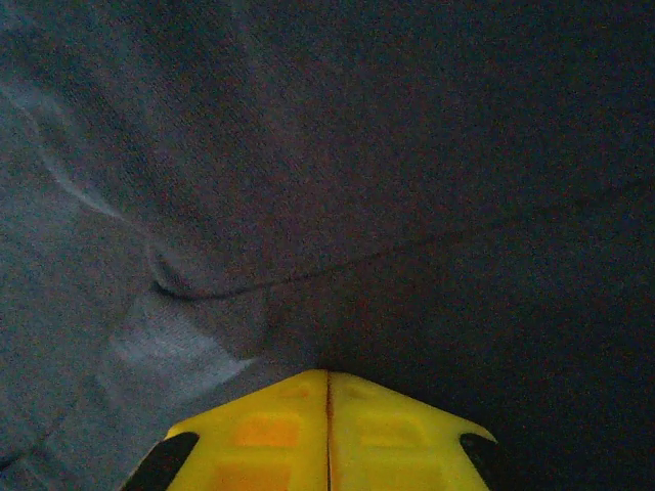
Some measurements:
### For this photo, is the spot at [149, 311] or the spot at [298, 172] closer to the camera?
The spot at [298, 172] is closer.

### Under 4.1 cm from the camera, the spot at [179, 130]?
No.

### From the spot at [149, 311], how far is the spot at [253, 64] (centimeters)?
My estimate is 7 cm.

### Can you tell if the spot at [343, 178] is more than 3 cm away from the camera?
Yes.

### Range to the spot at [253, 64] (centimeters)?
Roughly 7 cm.

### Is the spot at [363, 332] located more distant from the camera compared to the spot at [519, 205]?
Yes.

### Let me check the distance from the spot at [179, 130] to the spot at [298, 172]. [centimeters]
The distance is about 3 cm.

